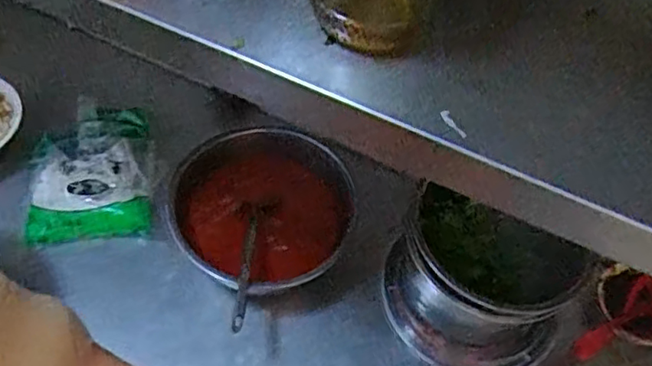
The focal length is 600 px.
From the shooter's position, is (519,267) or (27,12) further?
(27,12)

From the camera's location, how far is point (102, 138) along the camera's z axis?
71.2 centimetres

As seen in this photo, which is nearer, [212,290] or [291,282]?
[291,282]

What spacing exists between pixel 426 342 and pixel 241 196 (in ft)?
0.85

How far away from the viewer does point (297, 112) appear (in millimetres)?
823

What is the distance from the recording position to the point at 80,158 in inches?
27.69

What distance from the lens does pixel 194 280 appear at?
0.66 m

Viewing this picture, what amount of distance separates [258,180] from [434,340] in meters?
0.26

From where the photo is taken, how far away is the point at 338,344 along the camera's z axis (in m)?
0.63

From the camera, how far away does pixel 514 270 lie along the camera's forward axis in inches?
21.55

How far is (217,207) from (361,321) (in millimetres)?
201

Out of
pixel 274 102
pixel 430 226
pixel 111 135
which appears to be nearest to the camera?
pixel 430 226

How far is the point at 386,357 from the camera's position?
0.62 metres

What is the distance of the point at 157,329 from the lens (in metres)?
0.62

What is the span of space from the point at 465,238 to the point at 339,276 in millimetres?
160

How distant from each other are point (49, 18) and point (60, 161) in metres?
0.20

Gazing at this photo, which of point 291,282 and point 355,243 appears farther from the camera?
point 355,243

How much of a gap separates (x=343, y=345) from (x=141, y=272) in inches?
9.16

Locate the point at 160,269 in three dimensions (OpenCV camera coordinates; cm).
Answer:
(-18.1, 9.5, 66.2)

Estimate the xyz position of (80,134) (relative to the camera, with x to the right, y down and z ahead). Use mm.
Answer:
(-291, -58, 713)

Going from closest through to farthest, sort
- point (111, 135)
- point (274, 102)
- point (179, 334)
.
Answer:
point (179, 334) → point (111, 135) → point (274, 102)

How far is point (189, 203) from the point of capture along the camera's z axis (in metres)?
0.67

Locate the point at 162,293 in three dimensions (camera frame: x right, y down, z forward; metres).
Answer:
(-0.175, 0.118, 0.645)
